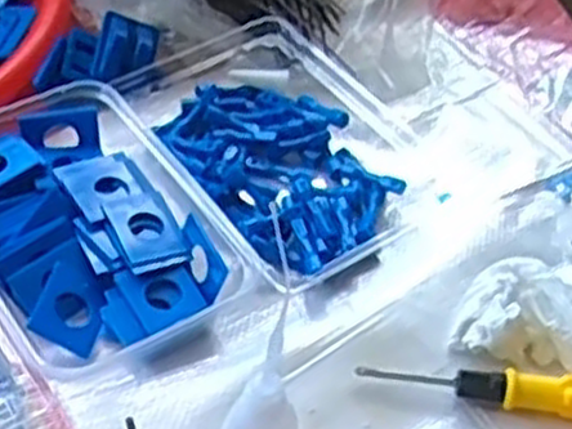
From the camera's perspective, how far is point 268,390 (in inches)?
14.57

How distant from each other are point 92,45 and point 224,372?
0.23 meters

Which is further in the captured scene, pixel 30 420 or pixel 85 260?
pixel 85 260

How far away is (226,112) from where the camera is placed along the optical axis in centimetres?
55.3

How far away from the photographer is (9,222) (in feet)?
1.55

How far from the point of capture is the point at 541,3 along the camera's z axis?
2.132 feet

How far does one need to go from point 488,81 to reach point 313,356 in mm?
240

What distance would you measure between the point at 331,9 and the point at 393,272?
184 millimetres

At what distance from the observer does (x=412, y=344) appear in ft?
1.53

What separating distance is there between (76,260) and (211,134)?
117 millimetres

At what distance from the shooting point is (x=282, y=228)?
1.644 ft

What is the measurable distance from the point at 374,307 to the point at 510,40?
0.785 ft

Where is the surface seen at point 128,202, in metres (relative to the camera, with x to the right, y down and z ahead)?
(-0.079, -0.006, 0.487)

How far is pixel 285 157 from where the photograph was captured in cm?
54.6

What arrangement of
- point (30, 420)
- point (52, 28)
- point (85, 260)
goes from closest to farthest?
point (30, 420)
point (85, 260)
point (52, 28)

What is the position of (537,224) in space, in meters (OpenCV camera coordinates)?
(0.132, 0.006, 0.521)

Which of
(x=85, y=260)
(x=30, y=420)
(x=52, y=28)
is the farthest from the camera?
(x=52, y=28)

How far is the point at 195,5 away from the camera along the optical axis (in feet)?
1.94

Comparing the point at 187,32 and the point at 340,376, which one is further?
the point at 187,32

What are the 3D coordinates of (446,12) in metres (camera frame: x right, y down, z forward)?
(0.105, -0.132, 0.651)

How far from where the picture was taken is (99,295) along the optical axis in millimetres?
465

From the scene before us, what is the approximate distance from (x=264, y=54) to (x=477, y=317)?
0.727ft

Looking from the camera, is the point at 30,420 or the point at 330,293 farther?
the point at 330,293
